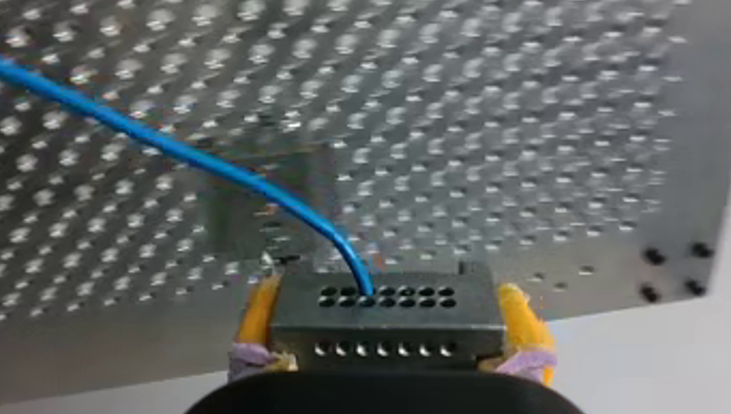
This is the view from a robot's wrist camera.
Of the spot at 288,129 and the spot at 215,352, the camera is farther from the spot at 215,352.
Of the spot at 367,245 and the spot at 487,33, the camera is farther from the spot at 367,245.
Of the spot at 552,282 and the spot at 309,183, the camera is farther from the spot at 552,282.
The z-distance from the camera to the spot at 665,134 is 34.2 cm.
